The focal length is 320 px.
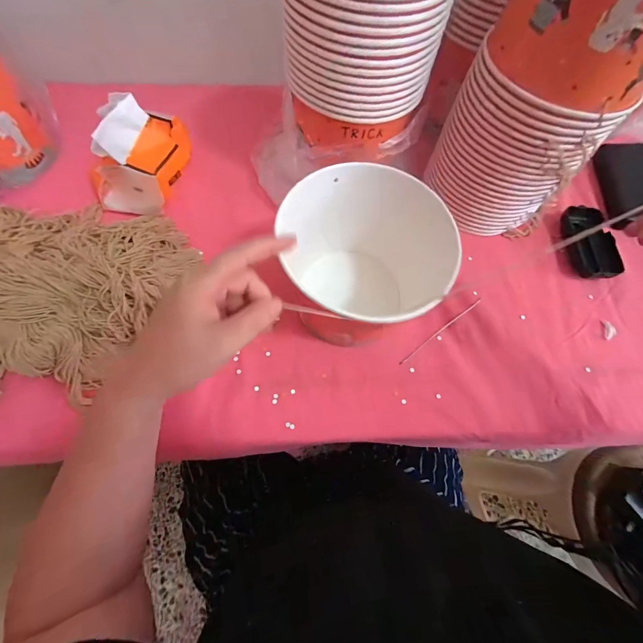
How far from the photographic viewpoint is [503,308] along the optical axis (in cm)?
41.1

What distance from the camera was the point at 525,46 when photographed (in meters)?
0.283

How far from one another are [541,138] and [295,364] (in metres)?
0.348

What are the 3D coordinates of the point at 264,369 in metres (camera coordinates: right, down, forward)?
(-0.066, 0.056, 0.367)

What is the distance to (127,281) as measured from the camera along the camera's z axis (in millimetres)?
321

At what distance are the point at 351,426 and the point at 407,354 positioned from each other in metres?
0.107

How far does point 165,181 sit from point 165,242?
80 mm

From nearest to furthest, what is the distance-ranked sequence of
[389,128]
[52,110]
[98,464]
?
[98,464]
[389,128]
[52,110]

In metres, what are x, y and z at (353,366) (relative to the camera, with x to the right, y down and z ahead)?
(0.038, 0.053, 0.374)

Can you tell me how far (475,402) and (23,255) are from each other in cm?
50.3

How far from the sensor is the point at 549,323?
40.6 centimetres

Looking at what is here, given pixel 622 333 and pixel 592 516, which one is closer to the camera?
pixel 622 333

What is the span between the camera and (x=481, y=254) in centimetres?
43.5

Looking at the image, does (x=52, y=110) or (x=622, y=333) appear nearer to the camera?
(x=622, y=333)

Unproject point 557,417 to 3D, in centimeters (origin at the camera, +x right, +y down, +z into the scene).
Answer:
(26.7, 10.8, 36.4)

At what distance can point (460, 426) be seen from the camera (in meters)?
0.357

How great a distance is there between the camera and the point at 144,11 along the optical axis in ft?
1.720

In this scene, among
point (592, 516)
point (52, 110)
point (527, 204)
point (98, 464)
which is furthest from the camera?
point (592, 516)

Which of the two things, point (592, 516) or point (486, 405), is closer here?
point (486, 405)

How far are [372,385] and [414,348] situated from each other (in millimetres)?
69

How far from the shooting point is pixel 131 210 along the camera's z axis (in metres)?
0.425

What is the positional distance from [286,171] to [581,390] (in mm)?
449

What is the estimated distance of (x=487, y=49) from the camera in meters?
0.323
